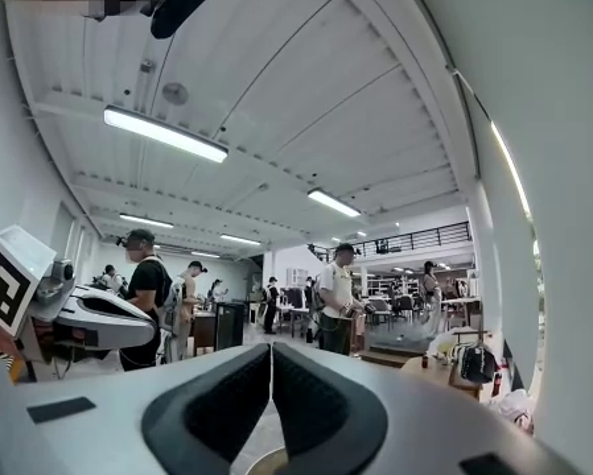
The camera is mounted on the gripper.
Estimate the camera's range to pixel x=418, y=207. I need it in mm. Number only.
3620

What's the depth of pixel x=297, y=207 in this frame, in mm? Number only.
4014

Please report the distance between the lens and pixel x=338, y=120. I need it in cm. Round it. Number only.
187

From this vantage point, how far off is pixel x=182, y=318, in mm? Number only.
2189

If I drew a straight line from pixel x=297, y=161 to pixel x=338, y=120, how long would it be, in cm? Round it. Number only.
82

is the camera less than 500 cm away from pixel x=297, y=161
yes

